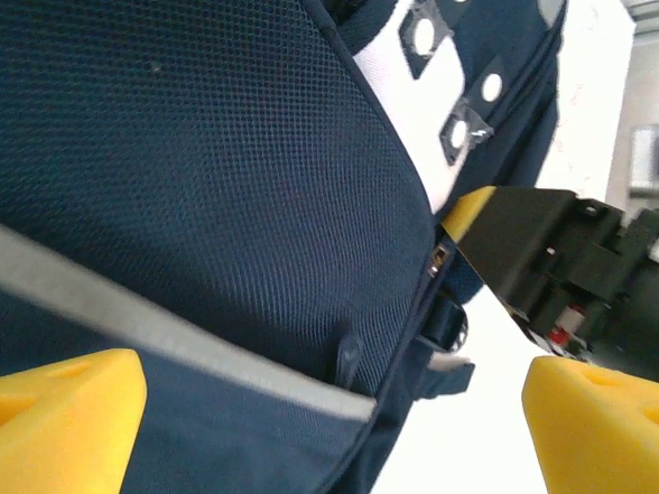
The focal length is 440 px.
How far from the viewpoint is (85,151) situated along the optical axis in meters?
0.100

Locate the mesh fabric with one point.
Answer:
(197, 141)

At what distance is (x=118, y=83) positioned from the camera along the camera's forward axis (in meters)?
0.101

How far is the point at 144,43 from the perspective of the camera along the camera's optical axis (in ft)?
0.333

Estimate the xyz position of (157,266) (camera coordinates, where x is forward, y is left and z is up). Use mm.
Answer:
(113, 45, -5)

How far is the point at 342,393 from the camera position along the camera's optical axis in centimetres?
16.5

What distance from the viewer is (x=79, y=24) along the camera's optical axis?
0.305ft

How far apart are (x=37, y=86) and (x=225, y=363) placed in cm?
8.3

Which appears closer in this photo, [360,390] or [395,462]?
[360,390]

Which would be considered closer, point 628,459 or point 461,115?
point 628,459

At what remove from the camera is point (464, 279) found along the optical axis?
253mm

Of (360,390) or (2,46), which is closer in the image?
(2,46)

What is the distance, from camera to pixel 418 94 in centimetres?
17.9

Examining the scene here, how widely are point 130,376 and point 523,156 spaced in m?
0.250

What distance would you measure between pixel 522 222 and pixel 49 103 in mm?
172

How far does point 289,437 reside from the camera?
6.23 inches

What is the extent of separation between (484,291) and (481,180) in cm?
13.7

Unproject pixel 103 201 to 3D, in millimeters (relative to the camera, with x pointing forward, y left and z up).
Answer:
(103, 53, 11)
